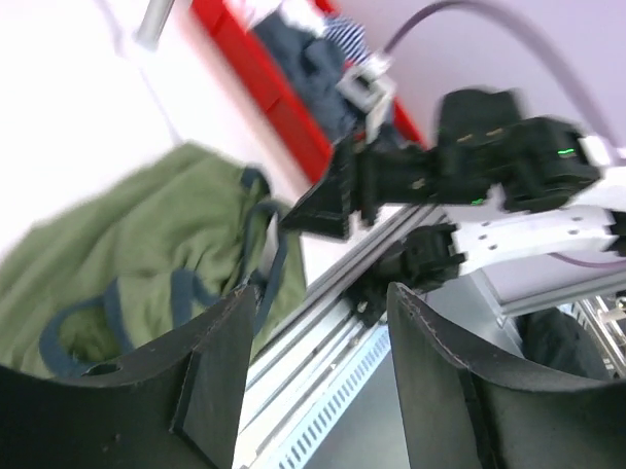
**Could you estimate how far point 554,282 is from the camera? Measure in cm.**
79.5 centimeters.

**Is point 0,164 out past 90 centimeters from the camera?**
No.

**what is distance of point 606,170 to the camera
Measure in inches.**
14.7 inches.

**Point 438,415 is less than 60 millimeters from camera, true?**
No.

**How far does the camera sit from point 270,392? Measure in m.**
0.471 meters.

